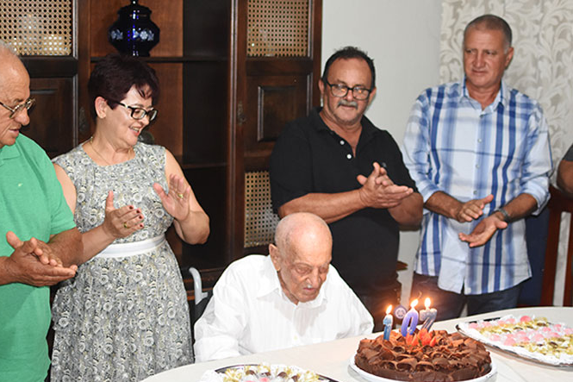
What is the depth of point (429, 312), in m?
2.24
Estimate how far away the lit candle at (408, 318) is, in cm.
218.4
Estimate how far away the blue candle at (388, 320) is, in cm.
213.7
